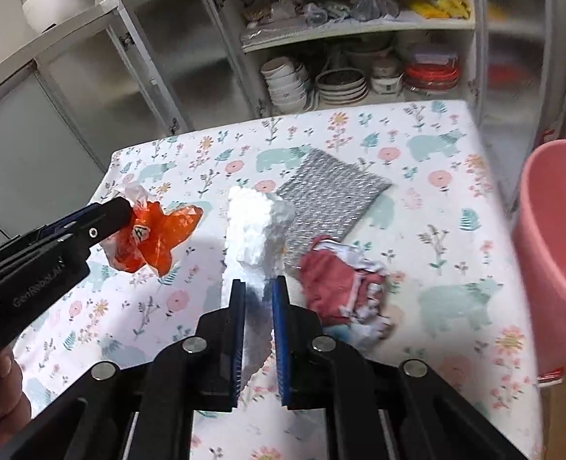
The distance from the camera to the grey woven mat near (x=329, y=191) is 272 mm.
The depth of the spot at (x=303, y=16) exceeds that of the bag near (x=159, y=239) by 625 mm.
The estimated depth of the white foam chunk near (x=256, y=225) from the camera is 124 mm.
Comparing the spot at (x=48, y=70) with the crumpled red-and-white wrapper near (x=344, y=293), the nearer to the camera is the crumpled red-and-white wrapper near (x=344, y=293).
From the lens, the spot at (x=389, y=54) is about 1011 mm away.
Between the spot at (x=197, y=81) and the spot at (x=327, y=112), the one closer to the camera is the spot at (x=327, y=112).
